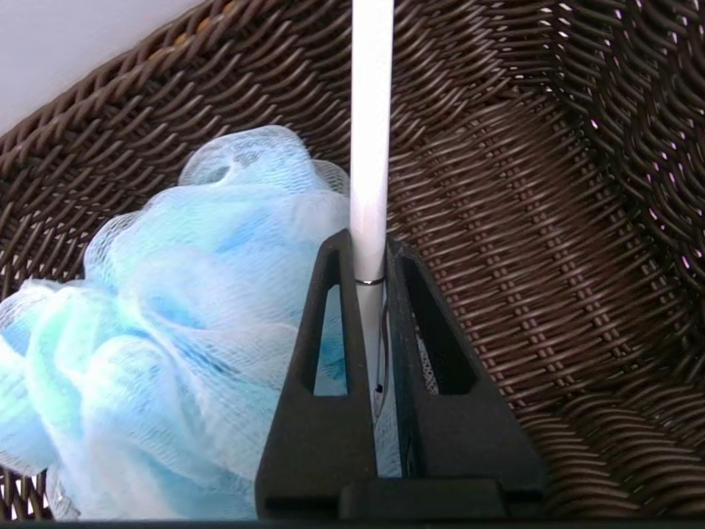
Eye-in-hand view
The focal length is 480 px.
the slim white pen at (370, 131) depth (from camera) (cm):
10.6
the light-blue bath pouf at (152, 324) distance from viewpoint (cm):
10.8
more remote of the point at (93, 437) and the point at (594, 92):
point at (594, 92)
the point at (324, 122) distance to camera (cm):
20.5
